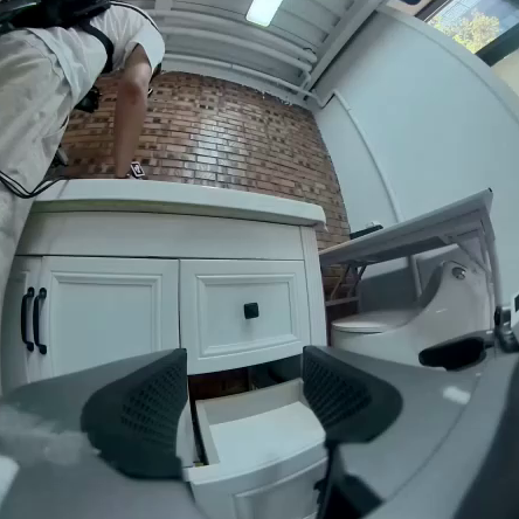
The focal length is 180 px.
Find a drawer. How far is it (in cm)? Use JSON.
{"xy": [222, 334], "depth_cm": 32.5}
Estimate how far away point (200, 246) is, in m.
0.348
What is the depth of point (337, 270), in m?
0.940
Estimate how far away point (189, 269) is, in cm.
33.1
